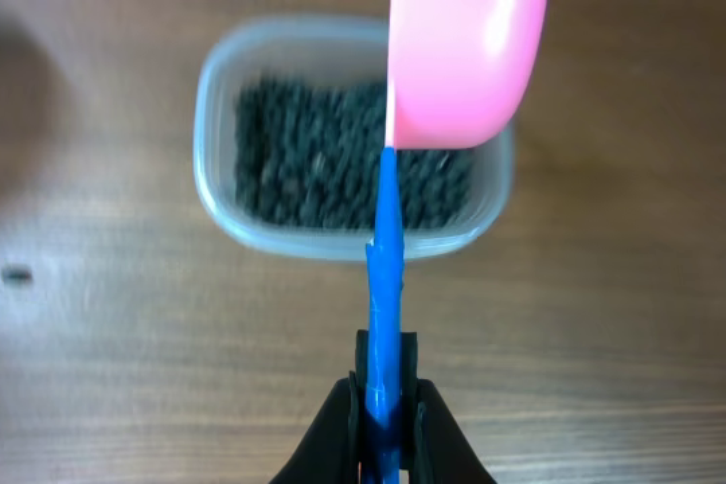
Vertical gripper aim correction toward the pink scoop seen at (461, 41) (wrist cam): Up
the pink scoop seen at (461, 41) lateral displacement from the jaws: Right: 1.8 centimetres
forward end effector travel left to the pink scoop seen at (461, 41): 4.3 centimetres
